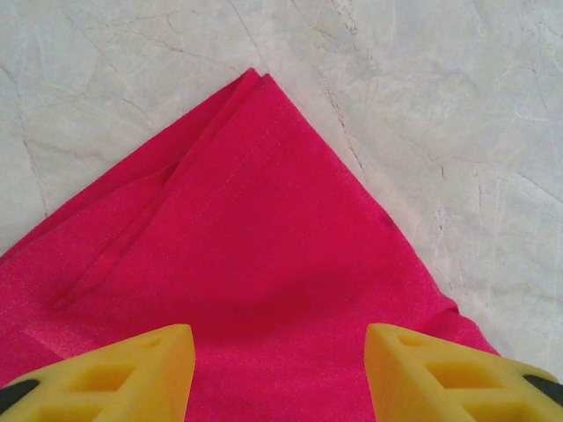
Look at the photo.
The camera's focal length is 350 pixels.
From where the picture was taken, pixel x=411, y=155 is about 162 mm away.
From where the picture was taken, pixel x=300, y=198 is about 156 mm away.
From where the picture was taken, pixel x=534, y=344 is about 187 mm away.
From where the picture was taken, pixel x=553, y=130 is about 167 mm away.
